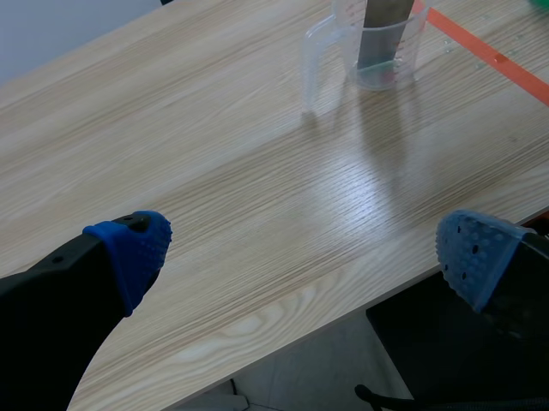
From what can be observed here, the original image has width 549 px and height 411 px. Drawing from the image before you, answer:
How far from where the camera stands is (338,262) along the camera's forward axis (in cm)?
29.1

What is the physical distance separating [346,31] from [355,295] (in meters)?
0.240

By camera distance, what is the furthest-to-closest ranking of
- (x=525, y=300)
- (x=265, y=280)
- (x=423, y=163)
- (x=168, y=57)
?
(x=168, y=57) > (x=423, y=163) > (x=265, y=280) > (x=525, y=300)

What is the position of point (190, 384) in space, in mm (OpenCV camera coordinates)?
(-70, 140, 270)

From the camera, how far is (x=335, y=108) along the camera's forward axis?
376 millimetres

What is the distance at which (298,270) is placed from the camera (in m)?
0.296

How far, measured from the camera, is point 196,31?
51.3 cm

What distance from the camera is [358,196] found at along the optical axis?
0.317 metres

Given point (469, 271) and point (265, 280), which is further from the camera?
point (265, 280)

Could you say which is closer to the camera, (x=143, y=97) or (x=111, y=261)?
(x=111, y=261)

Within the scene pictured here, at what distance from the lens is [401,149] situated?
33.2 cm

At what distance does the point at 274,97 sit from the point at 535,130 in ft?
0.884

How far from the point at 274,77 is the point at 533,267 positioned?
396 millimetres

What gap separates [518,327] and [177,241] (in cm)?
30.1

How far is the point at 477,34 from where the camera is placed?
1.248 ft

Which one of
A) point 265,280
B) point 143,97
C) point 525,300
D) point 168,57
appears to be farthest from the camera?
point 168,57

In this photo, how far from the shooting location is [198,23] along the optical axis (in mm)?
523

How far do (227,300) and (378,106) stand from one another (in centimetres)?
25.6

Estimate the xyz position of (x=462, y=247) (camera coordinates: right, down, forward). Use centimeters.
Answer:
(5.5, 1.1, 10.0)

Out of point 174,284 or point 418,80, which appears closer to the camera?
point 174,284

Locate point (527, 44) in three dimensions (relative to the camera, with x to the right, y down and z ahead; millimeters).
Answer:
(268, -179, 356)

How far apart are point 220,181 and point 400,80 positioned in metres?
0.223

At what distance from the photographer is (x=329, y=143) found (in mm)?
354
